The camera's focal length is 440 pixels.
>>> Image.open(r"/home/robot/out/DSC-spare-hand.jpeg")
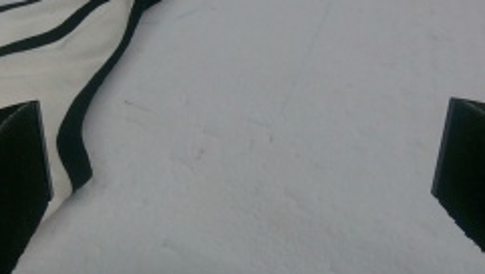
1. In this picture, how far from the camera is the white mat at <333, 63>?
I'd estimate 228 mm.
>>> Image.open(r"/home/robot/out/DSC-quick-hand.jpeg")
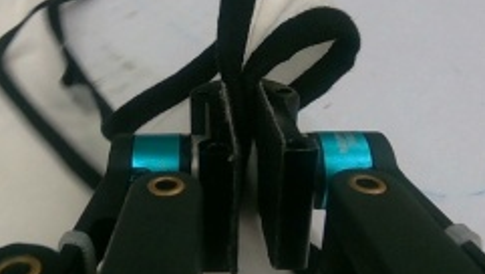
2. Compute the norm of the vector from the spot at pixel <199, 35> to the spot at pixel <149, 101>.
About 67 mm apart.
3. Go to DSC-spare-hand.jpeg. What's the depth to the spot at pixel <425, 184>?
About 173 mm from the camera.
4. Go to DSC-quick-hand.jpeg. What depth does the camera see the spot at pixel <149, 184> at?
74 mm, roughly.
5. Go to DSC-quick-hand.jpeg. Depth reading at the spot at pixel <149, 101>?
Depth: 190 mm.
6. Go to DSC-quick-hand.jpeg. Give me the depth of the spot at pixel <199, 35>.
241 mm.
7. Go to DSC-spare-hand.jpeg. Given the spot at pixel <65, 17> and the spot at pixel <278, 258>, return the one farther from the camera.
It's the spot at pixel <65, 17>.
